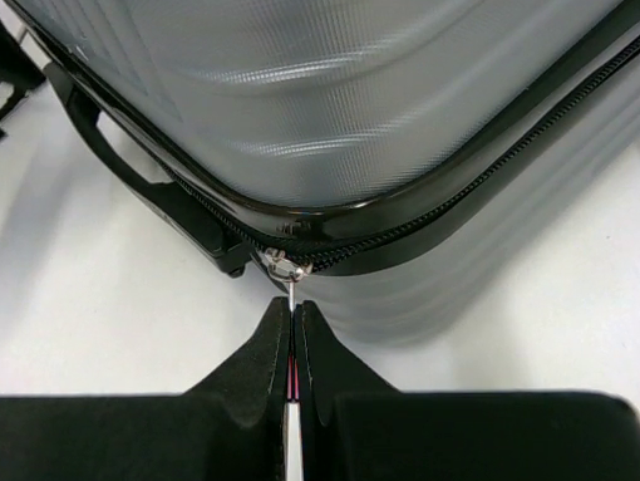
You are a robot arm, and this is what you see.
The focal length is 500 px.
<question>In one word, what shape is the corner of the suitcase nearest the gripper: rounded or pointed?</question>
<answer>Rounded</answer>
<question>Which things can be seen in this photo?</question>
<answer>A grey suitcase with a black zipper, a metal zipper pull, a black handle, black gripper fingers and a white surface.</answer>
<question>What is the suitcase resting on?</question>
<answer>A white surface</answer>
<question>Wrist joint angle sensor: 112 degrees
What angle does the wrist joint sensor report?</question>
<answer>The wrist joint sensor reports 112 degrees.</answer>
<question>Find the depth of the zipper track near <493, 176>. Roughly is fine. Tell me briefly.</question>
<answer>Roughly 6in from the viewpoint.</answer>
